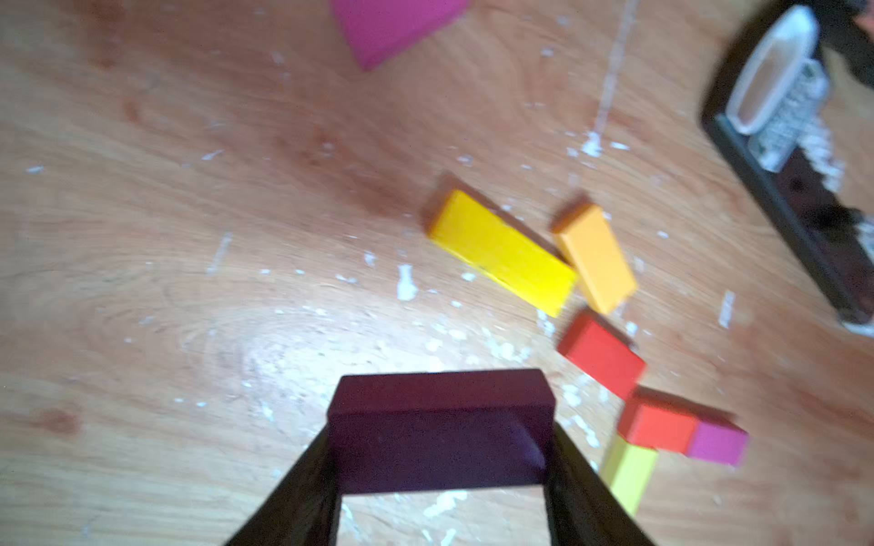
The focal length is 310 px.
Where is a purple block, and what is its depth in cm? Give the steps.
Position in the image: (459, 429)
Opposite edges: (328, 435), (553, 427)
Size in pixels = √((553 − 328)² + (435 − 427)²) = 225 px
Real size ≈ 5.8 cm
Distance = focal length × real size / size in pixels = 310 × 5.8 / 225 = 8.0 cm
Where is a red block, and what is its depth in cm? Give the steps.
Position in the image: (590, 346)
Opposite edges: (589, 374), (617, 338)
Size in pixels = √((617 − 589)² + (374 − 338)²) = 46 px
Real size ≈ 2.8 cm
Distance = focal length × real size / size in pixels = 310 × 2.8 / 46 = 18.9 cm
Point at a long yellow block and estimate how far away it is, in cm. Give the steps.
Position in the image: (629, 463)
Opposite edges: (602, 466), (647, 484)
Size in pixels = √((647 − 602)² + (484 − 466)²) = 48 px
Real size ≈ 3.4 cm
Distance = focal length × real size / size in pixels = 310 × 3.4 / 48 = 22.0 cm
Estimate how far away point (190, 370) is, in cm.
15.3
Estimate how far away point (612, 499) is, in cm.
6.4
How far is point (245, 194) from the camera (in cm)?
14.8
